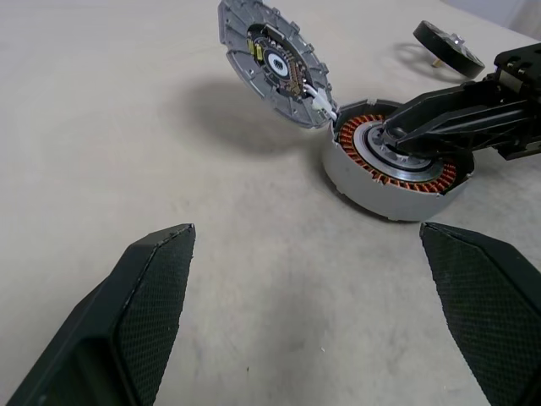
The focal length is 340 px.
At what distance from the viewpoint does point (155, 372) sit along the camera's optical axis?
7.2 centimetres

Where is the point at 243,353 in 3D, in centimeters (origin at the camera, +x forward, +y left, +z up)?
(13.4, 1.1, -6.0)

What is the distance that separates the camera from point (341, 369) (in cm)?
13.8

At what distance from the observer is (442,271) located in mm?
91

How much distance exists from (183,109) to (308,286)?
0.501ft

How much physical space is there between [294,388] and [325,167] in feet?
0.434

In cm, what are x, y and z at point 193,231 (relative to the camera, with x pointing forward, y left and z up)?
(10.7, 2.5, -0.8)

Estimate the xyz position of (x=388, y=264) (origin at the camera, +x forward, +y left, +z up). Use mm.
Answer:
(181, -64, -32)

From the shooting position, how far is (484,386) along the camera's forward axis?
0.237ft

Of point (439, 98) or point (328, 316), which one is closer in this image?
point (328, 316)

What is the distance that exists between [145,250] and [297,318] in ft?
0.308

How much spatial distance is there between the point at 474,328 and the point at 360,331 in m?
0.082

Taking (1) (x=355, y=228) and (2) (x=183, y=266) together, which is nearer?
(2) (x=183, y=266)

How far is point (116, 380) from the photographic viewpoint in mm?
61

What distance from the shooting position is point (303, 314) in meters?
0.151

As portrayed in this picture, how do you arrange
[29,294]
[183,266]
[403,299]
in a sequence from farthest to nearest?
[403,299]
[29,294]
[183,266]

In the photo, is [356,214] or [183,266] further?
[356,214]

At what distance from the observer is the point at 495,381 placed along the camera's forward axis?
0.069 metres

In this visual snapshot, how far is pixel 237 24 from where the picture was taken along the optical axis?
187 millimetres

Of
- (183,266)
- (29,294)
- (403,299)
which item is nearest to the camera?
(183,266)

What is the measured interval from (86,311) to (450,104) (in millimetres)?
232

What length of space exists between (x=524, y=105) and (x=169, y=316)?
216 mm

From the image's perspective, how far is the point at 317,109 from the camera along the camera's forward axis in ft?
0.674
